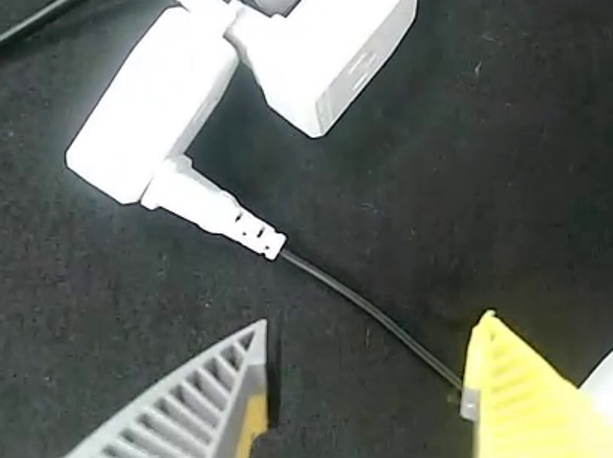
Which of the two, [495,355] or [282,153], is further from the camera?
[282,153]

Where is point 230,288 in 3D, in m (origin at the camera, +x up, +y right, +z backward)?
(-0.017, -0.021, -0.190)

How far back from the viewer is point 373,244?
0.626 ft

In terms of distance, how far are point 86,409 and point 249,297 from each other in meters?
0.05

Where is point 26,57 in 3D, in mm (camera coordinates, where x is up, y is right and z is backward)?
(50, -82, -203)

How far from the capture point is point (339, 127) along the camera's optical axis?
19.6 cm

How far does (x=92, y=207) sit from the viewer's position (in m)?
0.20

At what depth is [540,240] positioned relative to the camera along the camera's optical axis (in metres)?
0.19

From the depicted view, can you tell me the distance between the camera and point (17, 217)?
0.20 metres

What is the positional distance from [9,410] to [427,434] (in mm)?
114

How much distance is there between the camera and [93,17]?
0.20 m

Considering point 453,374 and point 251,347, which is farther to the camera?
point 453,374

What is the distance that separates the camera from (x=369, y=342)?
0.19 meters

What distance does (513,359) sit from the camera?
0.11m

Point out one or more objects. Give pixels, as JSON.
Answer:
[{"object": "black cord", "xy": [366, 309]}]

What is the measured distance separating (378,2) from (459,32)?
3.7cm

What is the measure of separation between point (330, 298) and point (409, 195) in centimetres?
3.7

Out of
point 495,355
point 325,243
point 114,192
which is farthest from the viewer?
point 325,243
